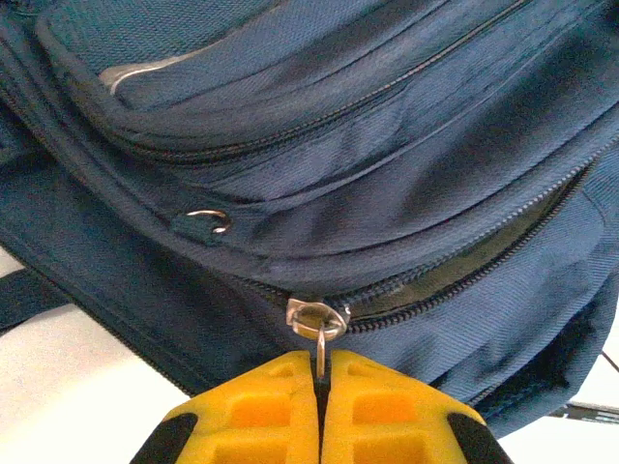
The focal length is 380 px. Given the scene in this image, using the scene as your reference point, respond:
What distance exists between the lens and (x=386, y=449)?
5.9cm

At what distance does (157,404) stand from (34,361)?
0.060 m

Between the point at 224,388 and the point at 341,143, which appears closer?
the point at 224,388

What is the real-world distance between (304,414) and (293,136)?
6.4cm

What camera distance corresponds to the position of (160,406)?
0.598ft

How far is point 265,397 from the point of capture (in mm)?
71

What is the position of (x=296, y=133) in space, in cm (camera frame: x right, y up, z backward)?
(-0.3, 2.5, -9.7)

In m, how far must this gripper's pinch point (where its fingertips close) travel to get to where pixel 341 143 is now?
0.059

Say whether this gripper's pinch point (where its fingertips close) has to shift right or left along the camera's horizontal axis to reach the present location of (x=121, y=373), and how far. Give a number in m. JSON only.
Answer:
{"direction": "left", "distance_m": 0.091}

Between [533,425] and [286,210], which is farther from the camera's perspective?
[533,425]

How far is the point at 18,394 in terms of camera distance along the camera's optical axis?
0.563 ft

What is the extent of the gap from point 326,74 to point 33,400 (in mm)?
190

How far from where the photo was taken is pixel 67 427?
0.563 feet

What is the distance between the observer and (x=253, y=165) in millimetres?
98

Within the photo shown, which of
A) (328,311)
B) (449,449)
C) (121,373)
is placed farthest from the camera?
(121,373)

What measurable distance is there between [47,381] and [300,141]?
16.9 centimetres

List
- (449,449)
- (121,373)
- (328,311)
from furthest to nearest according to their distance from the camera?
(121,373) → (328,311) → (449,449)

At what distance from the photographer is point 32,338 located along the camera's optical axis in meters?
0.180

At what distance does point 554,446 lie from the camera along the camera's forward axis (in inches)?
8.60

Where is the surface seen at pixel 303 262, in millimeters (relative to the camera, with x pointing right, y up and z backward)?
(-1, -7, -94)

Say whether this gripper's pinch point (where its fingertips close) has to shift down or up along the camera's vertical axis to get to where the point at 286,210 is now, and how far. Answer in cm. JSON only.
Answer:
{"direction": "up", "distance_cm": 4.0}

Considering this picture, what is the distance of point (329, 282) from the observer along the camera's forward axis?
9.4 cm

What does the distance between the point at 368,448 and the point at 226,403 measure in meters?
0.026

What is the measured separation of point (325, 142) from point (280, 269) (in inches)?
1.35

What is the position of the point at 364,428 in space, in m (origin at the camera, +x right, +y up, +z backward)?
(0.009, -0.031, -0.060)

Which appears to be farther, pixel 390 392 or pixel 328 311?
pixel 328 311

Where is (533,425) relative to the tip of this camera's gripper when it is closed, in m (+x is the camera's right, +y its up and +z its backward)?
(0.129, -0.077, -0.126)
